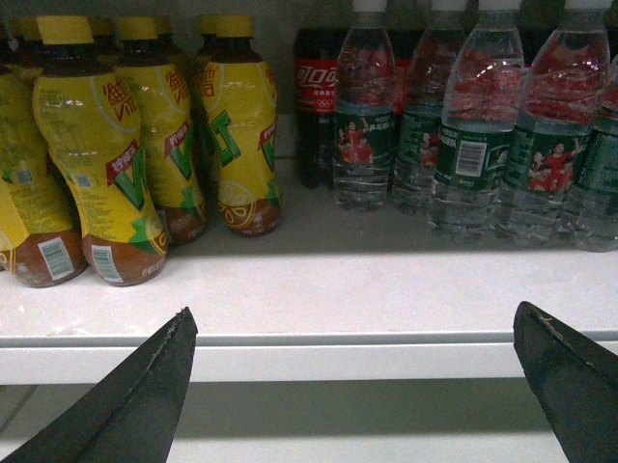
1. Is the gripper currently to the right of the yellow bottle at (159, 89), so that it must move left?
Yes
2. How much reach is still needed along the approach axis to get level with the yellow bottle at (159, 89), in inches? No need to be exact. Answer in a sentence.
The fingertips would draw level with the yellow bottle at (159, 89) after a forward move of 10 inches.
